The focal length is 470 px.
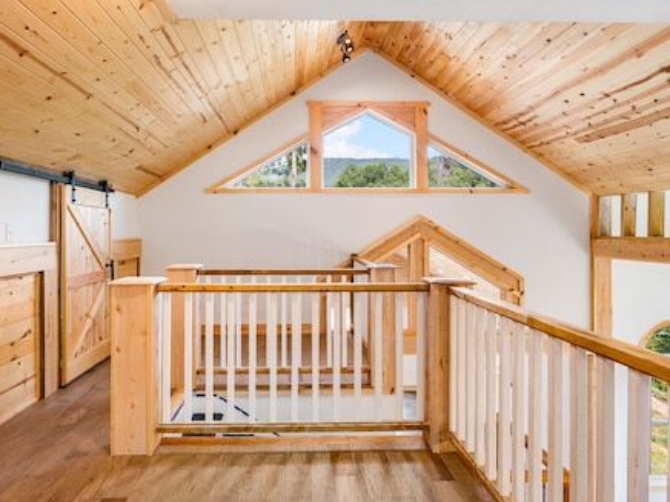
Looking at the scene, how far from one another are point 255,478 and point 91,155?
2788mm

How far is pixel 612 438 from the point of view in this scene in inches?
56.8

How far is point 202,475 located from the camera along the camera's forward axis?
2298 mm

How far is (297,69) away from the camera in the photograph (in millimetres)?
4806

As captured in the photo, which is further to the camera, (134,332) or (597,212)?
(597,212)

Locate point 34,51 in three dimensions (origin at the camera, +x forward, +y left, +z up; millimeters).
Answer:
(2104, 1441, 958)

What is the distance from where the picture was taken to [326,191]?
5482 mm

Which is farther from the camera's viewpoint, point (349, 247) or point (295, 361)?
point (349, 247)

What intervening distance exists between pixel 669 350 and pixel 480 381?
4843 mm

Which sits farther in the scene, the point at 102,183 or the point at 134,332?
the point at 102,183

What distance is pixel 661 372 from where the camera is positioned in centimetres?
123

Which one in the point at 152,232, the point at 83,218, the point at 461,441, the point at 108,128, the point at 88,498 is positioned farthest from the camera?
the point at 152,232

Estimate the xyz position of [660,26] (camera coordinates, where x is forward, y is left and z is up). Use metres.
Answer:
(3.01, -2.03, 1.42)

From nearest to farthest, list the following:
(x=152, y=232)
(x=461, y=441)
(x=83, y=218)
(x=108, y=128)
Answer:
(x=461, y=441) < (x=108, y=128) < (x=83, y=218) < (x=152, y=232)

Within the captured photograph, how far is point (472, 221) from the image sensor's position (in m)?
5.62

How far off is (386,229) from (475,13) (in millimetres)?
3355

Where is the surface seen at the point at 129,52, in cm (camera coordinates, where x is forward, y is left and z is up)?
(261, 120, 116)

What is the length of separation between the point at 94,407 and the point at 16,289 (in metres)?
0.98

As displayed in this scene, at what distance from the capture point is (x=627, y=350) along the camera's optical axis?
136cm

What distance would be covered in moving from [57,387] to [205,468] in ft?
6.42

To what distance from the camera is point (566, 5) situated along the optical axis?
7.13 feet

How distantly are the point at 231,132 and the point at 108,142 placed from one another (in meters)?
1.92

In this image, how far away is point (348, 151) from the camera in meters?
5.57
